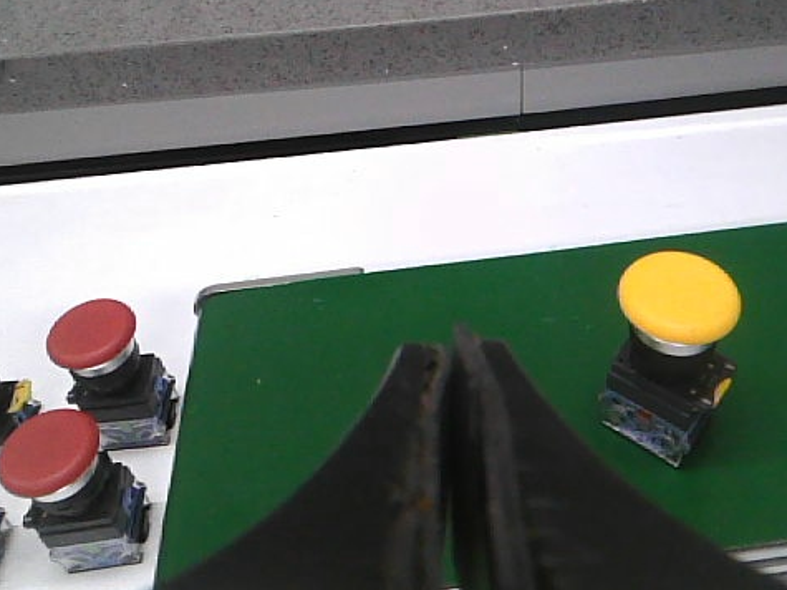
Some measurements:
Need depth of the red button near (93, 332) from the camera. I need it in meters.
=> ~0.359 m.
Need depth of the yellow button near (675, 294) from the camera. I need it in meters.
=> ~0.269 m.
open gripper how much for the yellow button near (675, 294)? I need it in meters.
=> ~0.039 m.
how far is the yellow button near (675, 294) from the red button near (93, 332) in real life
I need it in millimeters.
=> ~249 mm.
